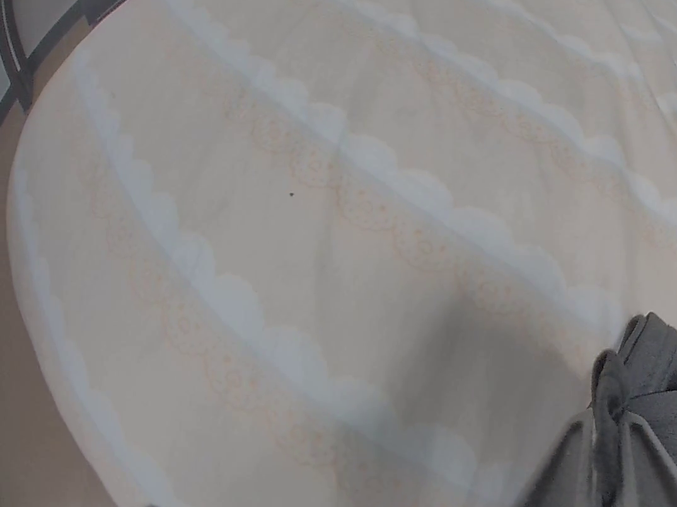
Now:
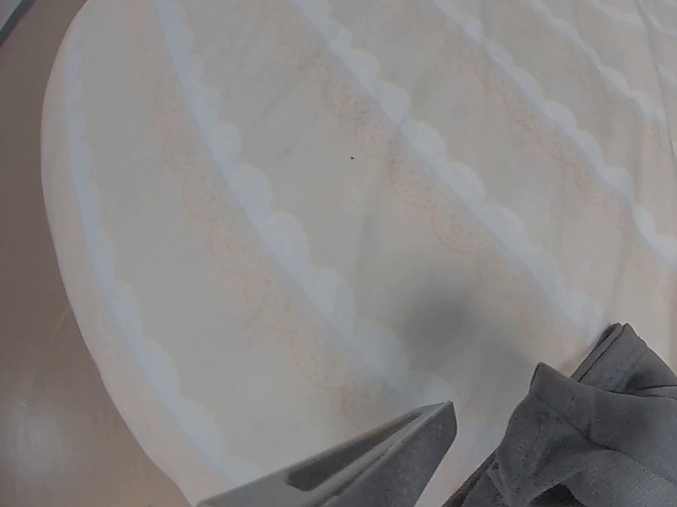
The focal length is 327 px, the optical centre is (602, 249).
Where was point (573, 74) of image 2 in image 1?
[527, 49]
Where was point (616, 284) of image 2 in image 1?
[629, 267]
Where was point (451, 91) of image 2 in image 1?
[391, 94]
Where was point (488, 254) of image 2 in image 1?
[469, 267]
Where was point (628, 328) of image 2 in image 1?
[653, 318]
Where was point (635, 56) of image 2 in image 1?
[592, 19]
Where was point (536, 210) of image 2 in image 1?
[516, 202]
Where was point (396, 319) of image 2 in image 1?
[376, 368]
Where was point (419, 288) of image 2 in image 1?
[395, 325]
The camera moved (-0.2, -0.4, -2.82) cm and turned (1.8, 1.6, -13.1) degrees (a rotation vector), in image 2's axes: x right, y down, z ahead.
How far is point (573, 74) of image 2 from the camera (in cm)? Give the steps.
In image 1: (527, 49)
Lens distortion: too large to triangulate
Depth by eye ≈ 21.2 cm
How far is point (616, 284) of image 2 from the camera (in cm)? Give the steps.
In image 1: (629, 267)
Lens distortion: small
Corrected for the turn = (629, 267) rotated by (-1.8, -1.6, 13.1) degrees = (614, 282)
Shift in x = 614 - 616 = -2 px, too small to triangulate
Depth by eye ≈ 18.2 cm
